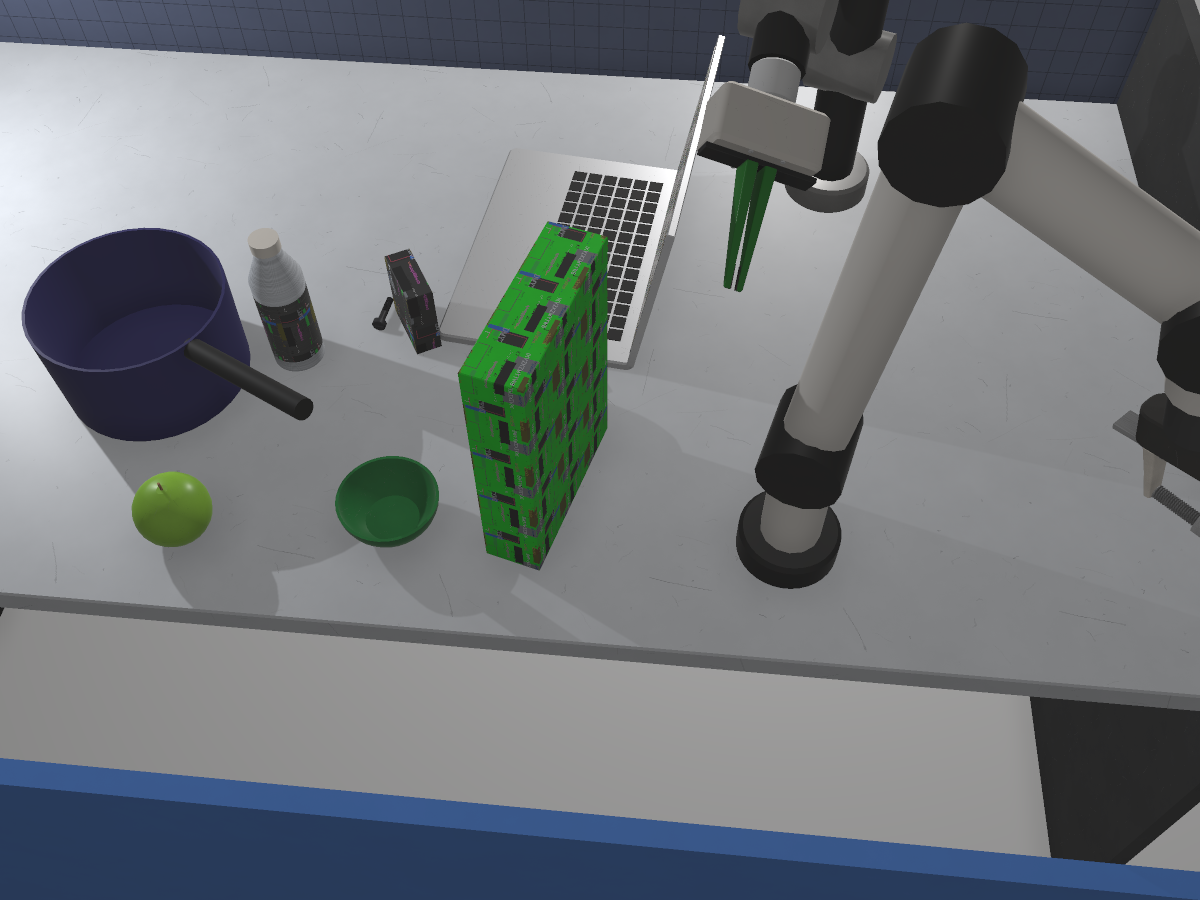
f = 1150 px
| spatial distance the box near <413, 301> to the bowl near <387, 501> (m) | 0.21 |
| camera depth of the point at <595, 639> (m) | 1.06 |
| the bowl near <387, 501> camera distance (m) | 1.15 |
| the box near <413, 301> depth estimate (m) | 1.20 |
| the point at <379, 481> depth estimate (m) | 1.15 |
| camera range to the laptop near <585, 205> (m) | 1.39 |
